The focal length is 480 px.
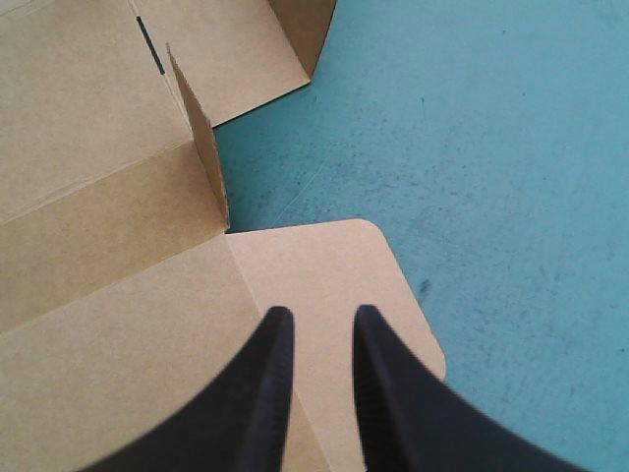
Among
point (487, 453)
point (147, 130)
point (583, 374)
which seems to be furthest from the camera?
point (147, 130)

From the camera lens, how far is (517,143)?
1.213 feet

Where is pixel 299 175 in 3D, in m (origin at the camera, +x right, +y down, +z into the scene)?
(-0.011, -0.029, 0.372)

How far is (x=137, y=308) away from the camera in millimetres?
332

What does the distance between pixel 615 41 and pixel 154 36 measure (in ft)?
1.222

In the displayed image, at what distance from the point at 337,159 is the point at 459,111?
10.2cm

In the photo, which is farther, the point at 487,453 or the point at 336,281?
the point at 336,281

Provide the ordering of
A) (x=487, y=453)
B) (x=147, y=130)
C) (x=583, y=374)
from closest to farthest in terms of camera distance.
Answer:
(x=487, y=453)
(x=583, y=374)
(x=147, y=130)

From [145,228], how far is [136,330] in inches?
2.83

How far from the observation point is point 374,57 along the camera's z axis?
15.60 inches

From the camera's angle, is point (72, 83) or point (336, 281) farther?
point (72, 83)

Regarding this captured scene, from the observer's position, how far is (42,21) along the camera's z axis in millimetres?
416

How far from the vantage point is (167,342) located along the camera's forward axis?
1.072ft

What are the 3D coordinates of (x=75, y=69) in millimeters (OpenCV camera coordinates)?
(-196, -118, 403)

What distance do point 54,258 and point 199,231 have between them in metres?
0.107

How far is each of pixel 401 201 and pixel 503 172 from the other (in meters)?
0.079

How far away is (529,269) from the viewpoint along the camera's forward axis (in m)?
0.344

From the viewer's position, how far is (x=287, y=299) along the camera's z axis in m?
0.327

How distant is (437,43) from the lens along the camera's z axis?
15.61 inches

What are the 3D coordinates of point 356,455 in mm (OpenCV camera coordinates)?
(27, 155, 313)

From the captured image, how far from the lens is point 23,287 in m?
0.344

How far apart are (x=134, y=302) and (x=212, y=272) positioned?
0.057 metres

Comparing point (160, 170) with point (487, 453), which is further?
point (160, 170)
